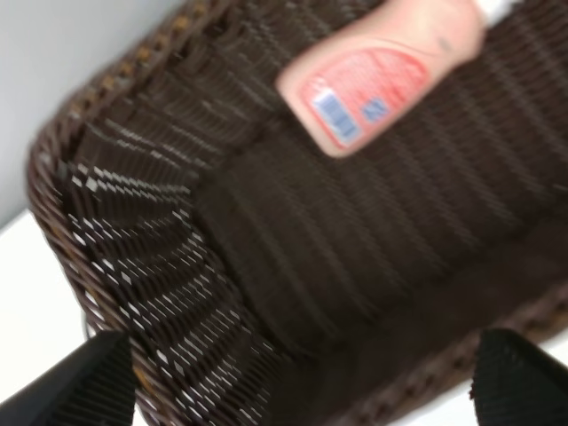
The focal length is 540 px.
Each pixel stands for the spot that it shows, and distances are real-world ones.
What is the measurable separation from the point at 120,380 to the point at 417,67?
0.675 feet

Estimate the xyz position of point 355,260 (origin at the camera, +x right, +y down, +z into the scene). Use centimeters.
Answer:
(4.1, 2.8, 31.1)

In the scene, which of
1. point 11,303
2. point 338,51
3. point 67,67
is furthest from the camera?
point 11,303

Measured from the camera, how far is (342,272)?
0.313 m

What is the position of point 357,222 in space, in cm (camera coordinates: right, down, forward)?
(4.2, 0.6, 31.1)

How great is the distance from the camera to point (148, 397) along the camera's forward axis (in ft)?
0.797

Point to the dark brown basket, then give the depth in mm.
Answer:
[293,265], 322 mm

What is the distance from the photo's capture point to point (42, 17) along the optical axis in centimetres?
26.4

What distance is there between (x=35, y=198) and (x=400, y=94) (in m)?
0.179

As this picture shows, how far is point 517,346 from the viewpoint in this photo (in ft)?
0.328

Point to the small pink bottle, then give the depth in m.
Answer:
[382,74], 0.260 m

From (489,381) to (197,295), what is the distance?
22.2 centimetres

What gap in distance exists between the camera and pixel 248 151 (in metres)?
0.326

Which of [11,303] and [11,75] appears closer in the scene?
[11,75]

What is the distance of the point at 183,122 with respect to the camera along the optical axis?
291mm

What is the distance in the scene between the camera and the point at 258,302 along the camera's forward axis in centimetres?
32.7

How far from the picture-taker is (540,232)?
278mm

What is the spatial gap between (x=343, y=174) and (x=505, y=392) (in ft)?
0.722

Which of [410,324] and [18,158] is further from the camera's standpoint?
[18,158]
